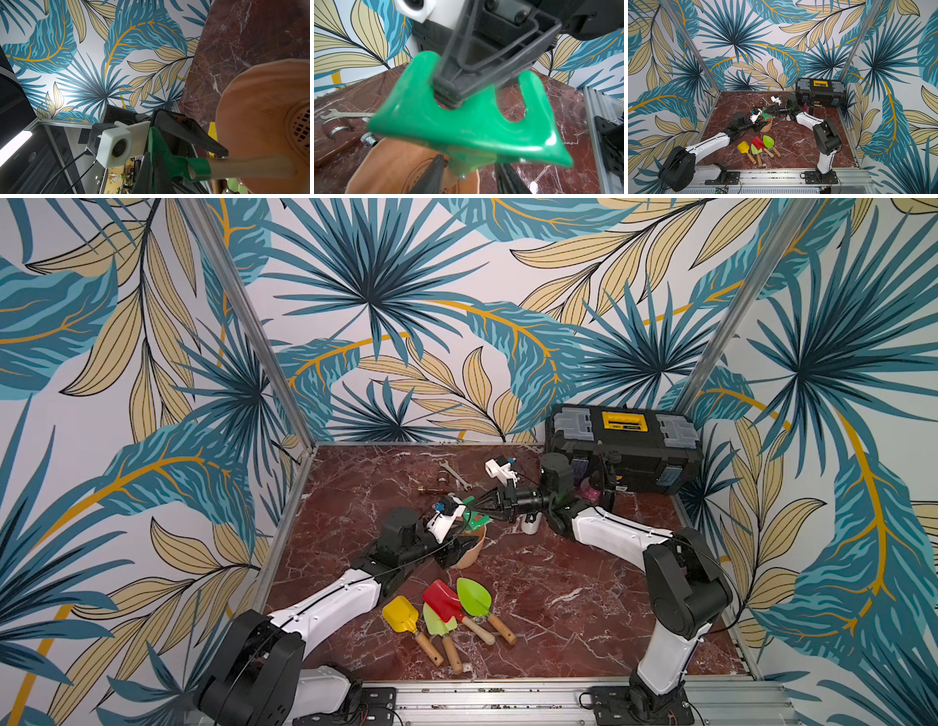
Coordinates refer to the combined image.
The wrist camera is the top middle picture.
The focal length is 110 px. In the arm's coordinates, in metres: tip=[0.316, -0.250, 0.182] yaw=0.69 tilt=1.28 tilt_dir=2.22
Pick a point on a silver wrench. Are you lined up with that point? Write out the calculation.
Silver wrench: at (347, 114)
Spot straight below the gripper: (469, 158)
Error right in the image ≈ -0.294 m
Error up in the image ≈ 0.137 m
Image right, in the arm's axes = (cos(yaw), sin(yaw)) = (cos(0.69), sin(0.69)) = (0.771, 0.637)
Image up, in the arm's axes = (-sin(yaw), cos(yaw)) = (-0.637, 0.771)
Move = error right · image right + error up · image up = -0.294 · (0.771, 0.637) + 0.137 · (-0.637, 0.771) = (-0.314, -0.082) m
Goal = tip + move = (0.316, -0.250) + (-0.314, -0.082) = (0.002, -0.332) m
Distance to move = √((-0.314)² + (-0.082)²) = 0.325 m
Lined up (within 0.02 m)? 0.325 ≥ 0.02, so no
